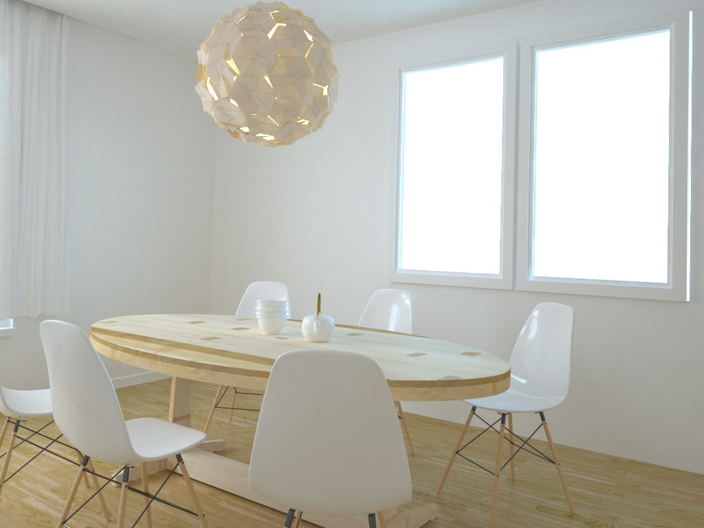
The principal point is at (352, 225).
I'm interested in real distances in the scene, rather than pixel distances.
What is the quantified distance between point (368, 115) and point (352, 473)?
10.9 feet

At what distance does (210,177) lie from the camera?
17.8ft

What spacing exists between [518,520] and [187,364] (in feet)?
5.13

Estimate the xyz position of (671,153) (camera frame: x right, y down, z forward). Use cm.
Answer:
(174, -39, 331)

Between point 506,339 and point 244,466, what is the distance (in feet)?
5.96

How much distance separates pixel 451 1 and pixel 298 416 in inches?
122

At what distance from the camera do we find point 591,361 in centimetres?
353

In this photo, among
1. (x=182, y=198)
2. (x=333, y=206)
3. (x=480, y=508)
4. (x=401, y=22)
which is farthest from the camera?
(x=182, y=198)

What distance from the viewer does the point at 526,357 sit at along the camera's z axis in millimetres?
2980

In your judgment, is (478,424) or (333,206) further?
(333,206)

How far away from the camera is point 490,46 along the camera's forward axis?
392 cm

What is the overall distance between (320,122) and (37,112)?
2.41 m

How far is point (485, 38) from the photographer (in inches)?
158

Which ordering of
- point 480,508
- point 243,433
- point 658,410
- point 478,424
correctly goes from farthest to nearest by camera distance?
point 478,424 → point 243,433 → point 658,410 → point 480,508

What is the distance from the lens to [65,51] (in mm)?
4266

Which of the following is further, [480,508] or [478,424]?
[478,424]

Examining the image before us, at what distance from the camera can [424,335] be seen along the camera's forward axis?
417 centimetres

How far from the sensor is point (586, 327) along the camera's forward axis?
356 centimetres

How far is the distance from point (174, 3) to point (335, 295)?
2.34 metres

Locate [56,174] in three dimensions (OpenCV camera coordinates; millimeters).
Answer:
(-2058, -352, 4232)

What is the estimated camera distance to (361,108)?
4556 mm

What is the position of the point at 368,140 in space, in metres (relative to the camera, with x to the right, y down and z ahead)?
(0.12, -0.63, 4.51)

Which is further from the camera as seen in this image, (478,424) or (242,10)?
(478,424)
